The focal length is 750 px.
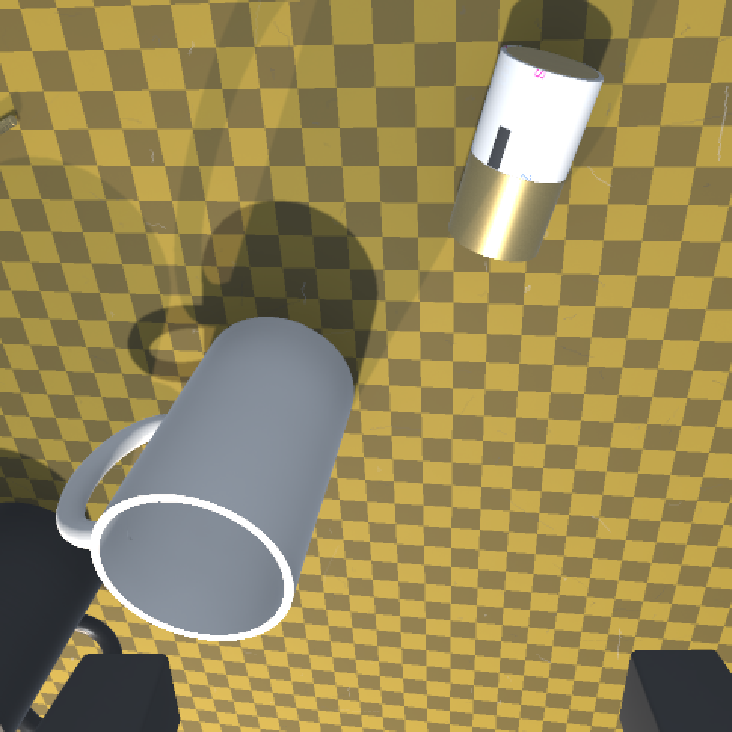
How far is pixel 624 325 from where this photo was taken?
29.5cm

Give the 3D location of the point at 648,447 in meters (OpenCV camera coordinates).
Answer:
(0.122, 0.035, 0.324)

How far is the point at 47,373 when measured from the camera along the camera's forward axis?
14.03 inches

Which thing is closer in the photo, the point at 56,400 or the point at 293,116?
the point at 293,116

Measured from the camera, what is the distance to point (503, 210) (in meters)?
0.244

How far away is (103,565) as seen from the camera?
0.252m

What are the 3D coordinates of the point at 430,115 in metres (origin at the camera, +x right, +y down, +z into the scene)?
(0.023, -0.087, 0.264)

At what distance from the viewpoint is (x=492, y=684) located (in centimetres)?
42.8

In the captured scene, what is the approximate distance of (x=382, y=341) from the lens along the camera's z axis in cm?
31.7

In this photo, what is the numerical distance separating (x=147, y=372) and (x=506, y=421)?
0.164m

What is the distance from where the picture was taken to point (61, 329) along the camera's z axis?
0.341 metres

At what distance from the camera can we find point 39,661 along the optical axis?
1.200ft

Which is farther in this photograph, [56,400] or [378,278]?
[56,400]

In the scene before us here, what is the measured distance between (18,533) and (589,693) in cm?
32.1

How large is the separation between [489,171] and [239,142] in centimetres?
9.7

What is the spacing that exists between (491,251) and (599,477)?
0.138 metres

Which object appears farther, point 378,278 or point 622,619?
point 622,619
